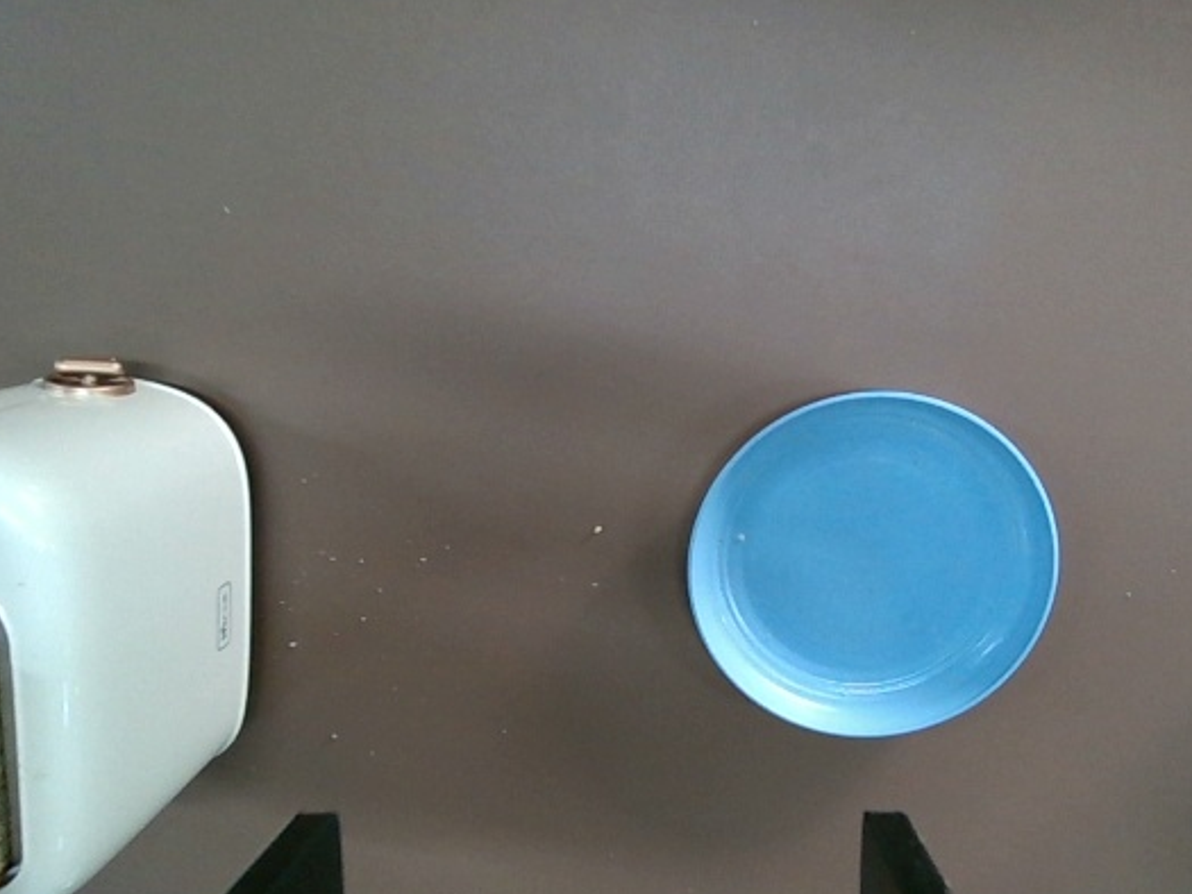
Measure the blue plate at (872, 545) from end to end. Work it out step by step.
Actual size ~ 19.7 cm
Opposite edges: (689, 563), (1056, 563)
Size in pixels = 1056 - 689 = 367 px
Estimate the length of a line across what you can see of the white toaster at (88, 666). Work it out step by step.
Actual size ~ 24.8 cm
Opposite edges: (88, 359), (88, 879)
Size in pixels = 879 - 359 = 520 px
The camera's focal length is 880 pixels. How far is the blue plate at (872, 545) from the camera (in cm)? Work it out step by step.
Depth = focal length * actual size / size in pixels = 880 * 19.7 / 367 = 47.2 cm
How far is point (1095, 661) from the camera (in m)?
0.511
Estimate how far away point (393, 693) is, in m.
0.533
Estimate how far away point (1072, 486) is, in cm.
48.3
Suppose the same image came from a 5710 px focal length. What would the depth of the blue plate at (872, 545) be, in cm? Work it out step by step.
Depth = focal length * actual size / size in pixels = 5710 * 19.7 / 367 = 306.5 cm
